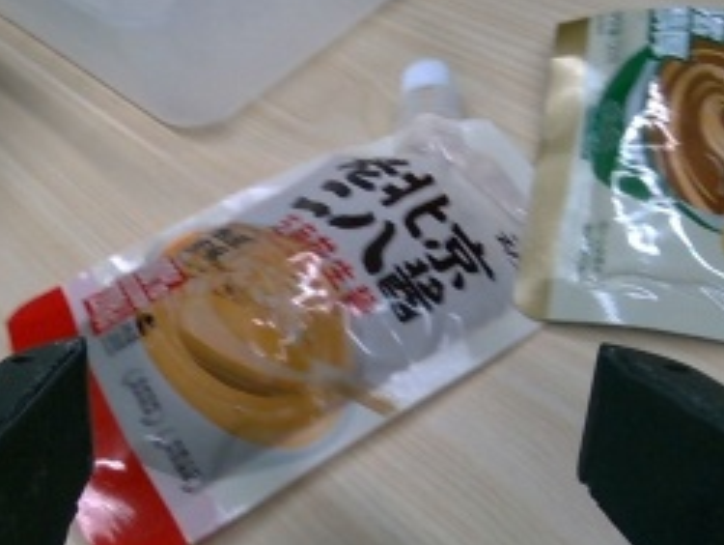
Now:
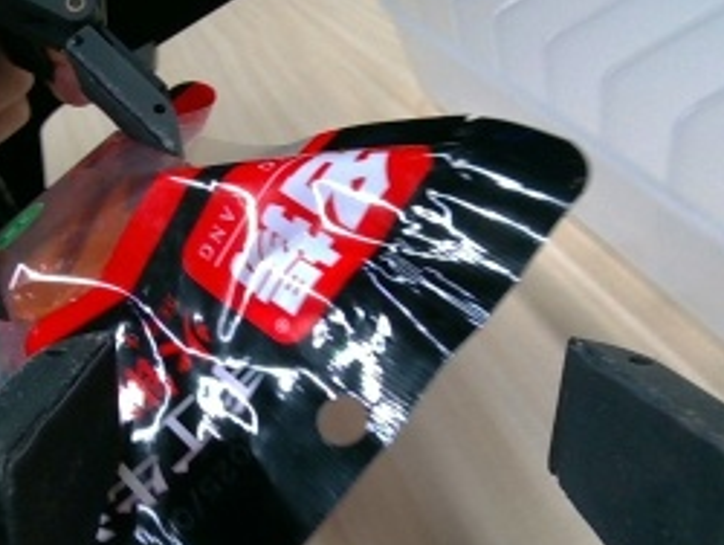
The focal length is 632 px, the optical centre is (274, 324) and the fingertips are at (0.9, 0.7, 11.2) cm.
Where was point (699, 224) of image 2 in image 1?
[72, 2]
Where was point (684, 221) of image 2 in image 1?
[67, 3]
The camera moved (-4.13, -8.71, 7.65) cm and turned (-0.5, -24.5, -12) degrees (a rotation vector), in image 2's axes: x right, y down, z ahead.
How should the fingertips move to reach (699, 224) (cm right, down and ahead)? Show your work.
In image 1: (72, 2)
Lens distortion: small
With the camera's turn undone = (72, 2) rotated by (0.5, 24.5, 12) degrees = (417, -5)
Parallax in x = 417 - 699 = -282 px
Pixels from centre = 417 - 274 = 143 px
Depth = (focal length × move right - pixels from centre × move ahead) / parallax = (632 × (-4.13) - 143 × 7.65) / (-282) = (-2610.16 - 1093.95) / (-282) = -3704.11 / (-282) = 13.1 cm
Right of the camera = (x - centre x) × depth / focal length = (699 - 274) × 13.1 / 632 = 8.8 cm
Down from the camera = (y - centre y) × depth / focal length = (224 - 324) × 13.1 / 632 = -2.1 cm
From the fingertips = (right, down, depth) - fingertips = (8.8, -2.1, 13.1) - (0.9, 0.7, 11.2) = (7.9, -2.8, 1.9) cm
Between the fingers? no
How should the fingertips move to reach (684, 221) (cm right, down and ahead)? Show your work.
In image 1: (67, 3)
Lens distortion: small
With the camera's turn undone = (67, 3) rotated by (0.5, 24.5, 12) degrees = (412, -4)
Parallax in x = 412 - 684 = -272 px
Pixels from centre = 412 - 274 = 138 px
Depth = (focal length × move right - pixels from centre × move ahead) / parallax = (632 × (-4.13) - 138 × 7.65) / (-272) = (-2610.16 - 1055.7) / (-272) = -3665.86 / (-272) = 13.5 cm
Right of the camera = (x - centre x) × depth / focal length = (684 - 274) × 13.5 / 632 = 8.8 cm
Down from the camera = (y - centre y) × depth / focal length = (221 - 324) × 13.5 / 632 = -2.2 cm
From the fingertips = (right, down, depth) - fingertips = (8.8, -2.2, 13.5) - (0.9, 0.7, 11.2) = (7.9, -2.9, 2.3) cm
Between the fingers? no
